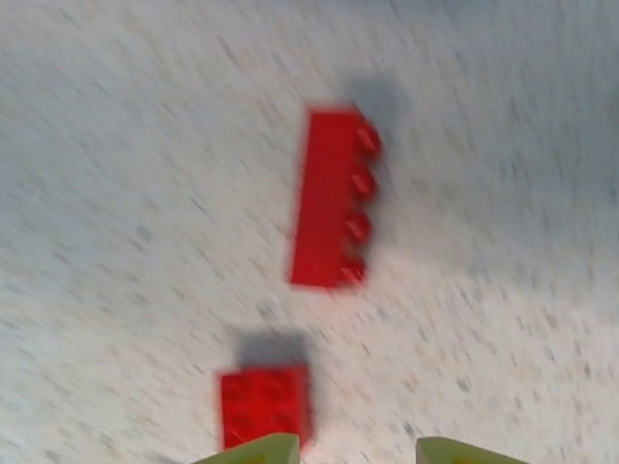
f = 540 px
Query: Need depth of the spot at pixel column 533, row 442 from the camera.
Result: 18.6 cm, roughly.
Query: Compute the depth of the small red brick located at column 264, row 404 in camera coordinates.
Result: Close to 19.4 cm.
Query: how far is the small red brick located at column 264, row 404 from the long red brick located at column 332, row 198 in real life
Result: It's about 7.9 cm.
Query: how far away is the long red brick located at column 332, row 198 from the camera in this shot
Result: Depth: 18.4 cm.
Query: Kindly provide the distance between the spot at pixel column 500, row 153 and the spot at pixel column 544, row 424.
Result: Around 10.2 cm.
Query: Depth of the spot at pixel column 80, row 48 from the viewer?
Result: About 25.4 cm from the camera.
Query: Tell me the distance from the viewpoint to the spot at pixel column 62, row 422.
Result: Close to 23.6 cm.
